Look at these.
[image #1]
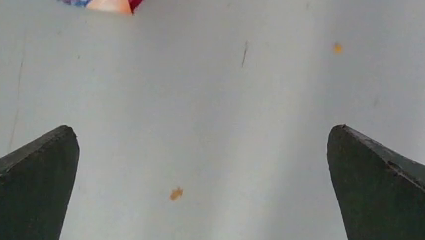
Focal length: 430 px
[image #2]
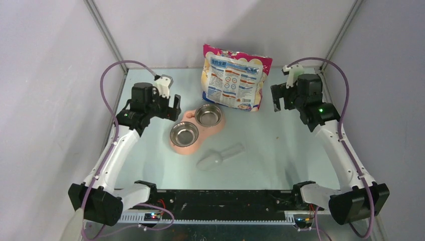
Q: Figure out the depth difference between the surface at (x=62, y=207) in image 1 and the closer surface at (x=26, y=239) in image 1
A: 0.030 metres
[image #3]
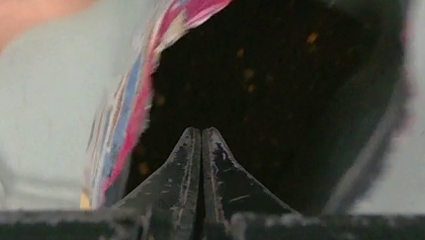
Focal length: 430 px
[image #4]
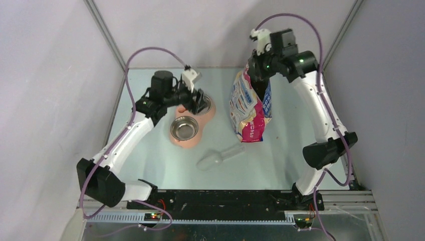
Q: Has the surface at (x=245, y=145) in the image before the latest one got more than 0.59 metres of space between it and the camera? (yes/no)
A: no
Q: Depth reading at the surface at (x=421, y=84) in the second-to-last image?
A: 0.477 metres
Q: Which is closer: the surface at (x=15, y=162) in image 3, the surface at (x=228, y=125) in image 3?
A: the surface at (x=228, y=125) in image 3
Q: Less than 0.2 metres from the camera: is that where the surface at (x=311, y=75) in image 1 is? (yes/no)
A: no
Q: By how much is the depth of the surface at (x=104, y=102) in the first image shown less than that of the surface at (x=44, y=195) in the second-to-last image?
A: 0.086 metres
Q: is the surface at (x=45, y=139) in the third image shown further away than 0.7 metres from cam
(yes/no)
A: no
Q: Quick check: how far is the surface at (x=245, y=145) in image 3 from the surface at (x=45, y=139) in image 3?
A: 0.233 metres
